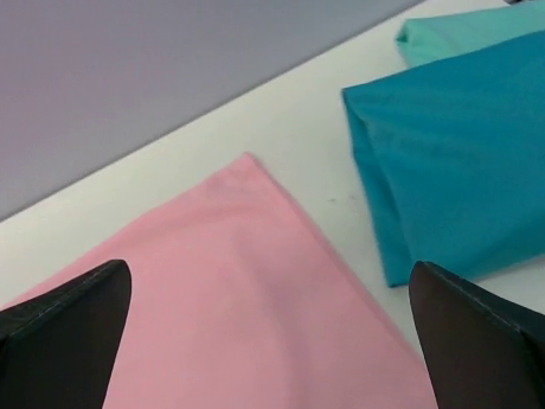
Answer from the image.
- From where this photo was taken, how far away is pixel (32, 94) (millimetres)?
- I'd estimate 395 millimetres.
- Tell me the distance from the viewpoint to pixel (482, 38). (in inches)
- The depth is 17.1 inches.
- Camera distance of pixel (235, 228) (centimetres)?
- It's about 40.8 centimetres away.
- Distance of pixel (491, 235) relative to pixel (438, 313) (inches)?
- I get 8.6 inches.
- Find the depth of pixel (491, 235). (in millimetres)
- Looks like 313 millimetres.
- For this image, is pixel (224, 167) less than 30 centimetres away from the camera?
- no
